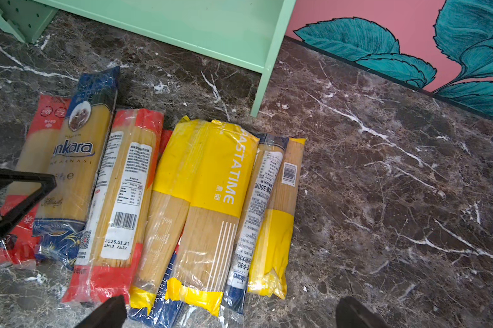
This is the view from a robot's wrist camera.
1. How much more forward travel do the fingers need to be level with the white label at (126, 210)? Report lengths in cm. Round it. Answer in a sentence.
The approach depth from the fingertips to the white label at (126, 210) is about 19 cm.
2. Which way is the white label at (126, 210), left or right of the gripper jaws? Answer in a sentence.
The side of the gripper that the white label at (126, 210) is on is the left.
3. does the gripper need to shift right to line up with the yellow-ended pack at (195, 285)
No
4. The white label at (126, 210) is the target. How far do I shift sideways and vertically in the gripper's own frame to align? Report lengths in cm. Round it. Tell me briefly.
Shift 14 cm left and 8 cm down.
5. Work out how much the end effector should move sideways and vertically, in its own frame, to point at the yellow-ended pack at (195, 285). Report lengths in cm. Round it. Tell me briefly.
Move 4 cm left and 15 cm down.
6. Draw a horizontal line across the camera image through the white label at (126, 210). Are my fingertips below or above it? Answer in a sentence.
The fingertips appear below the white label at (126, 210) in the camera image.
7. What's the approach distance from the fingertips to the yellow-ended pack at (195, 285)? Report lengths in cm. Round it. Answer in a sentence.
The gripper's remaining advance to be level with the yellow-ended pack at (195, 285) is 13 cm.
